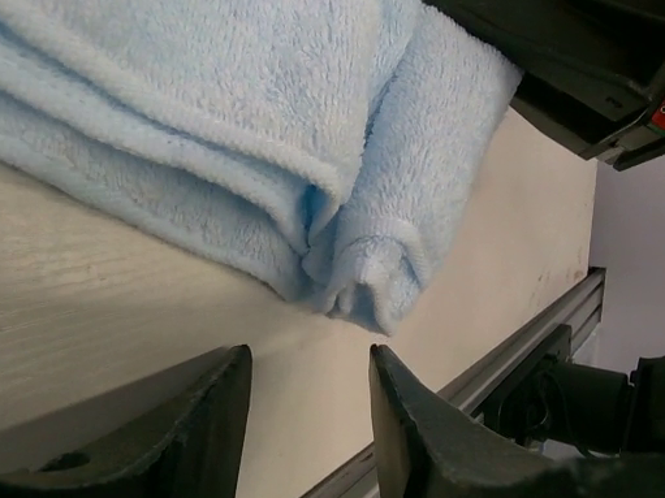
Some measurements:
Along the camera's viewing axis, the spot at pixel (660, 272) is 60 cm out.
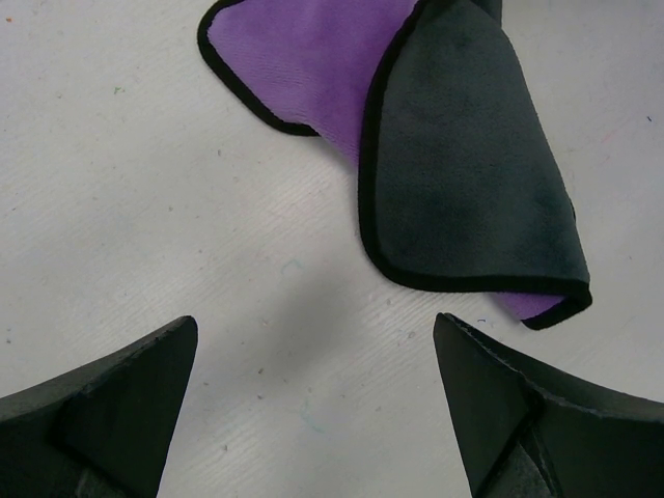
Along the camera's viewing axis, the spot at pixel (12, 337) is 23 cm out.
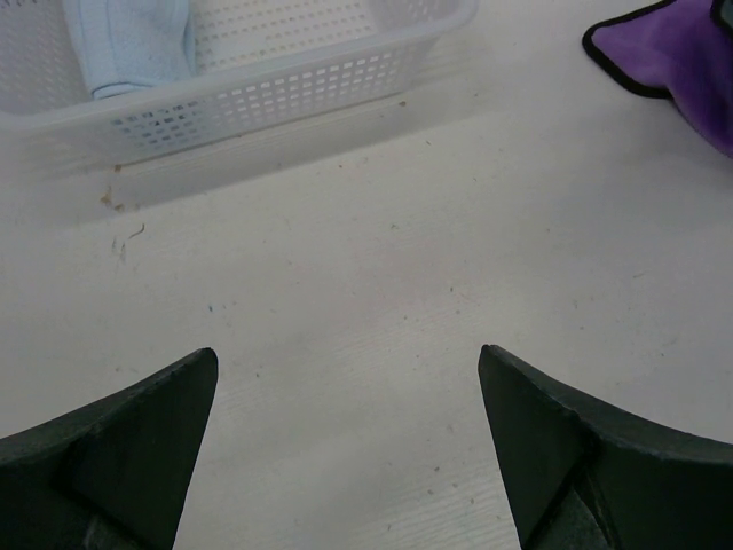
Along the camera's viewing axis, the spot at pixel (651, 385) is 34 cm out.
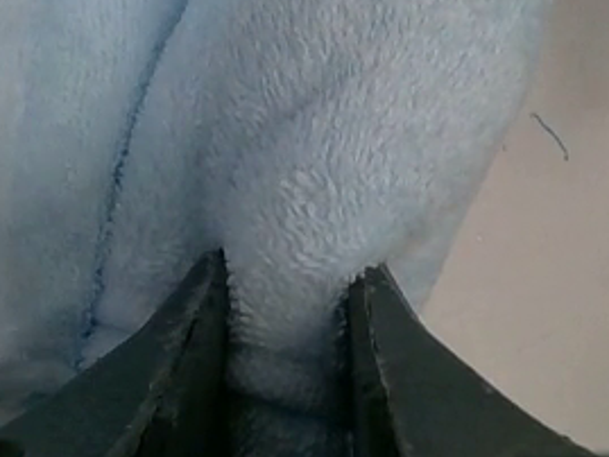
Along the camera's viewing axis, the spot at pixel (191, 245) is 14 cm out.
